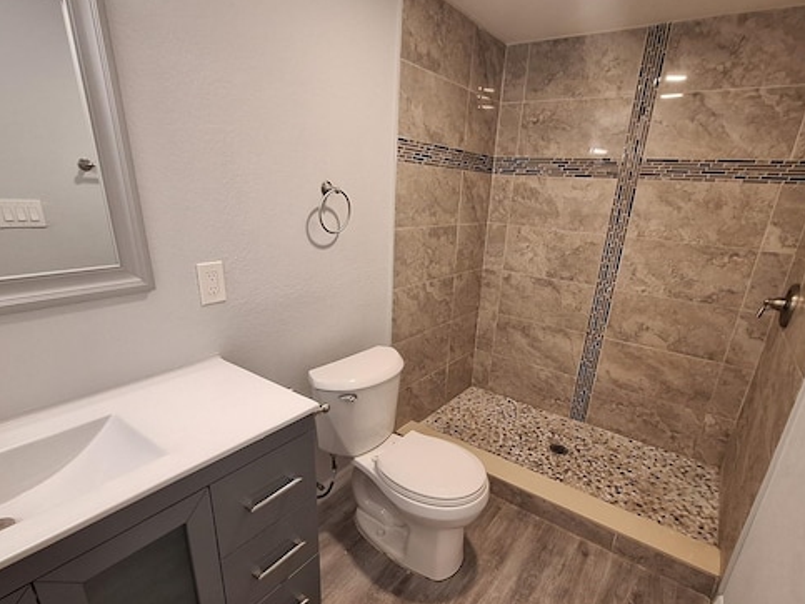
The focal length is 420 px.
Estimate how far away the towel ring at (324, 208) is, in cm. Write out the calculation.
Opposite edges: (338, 186), (329, 235)
Real size ~ 18.6 cm
Size in the image = sqrt((338 - 329)**2 + (235 - 186)**2) = 50 px
Depth = focal length * real size / size in the image = 420 * 18.6 / 50 = 156.2 cm
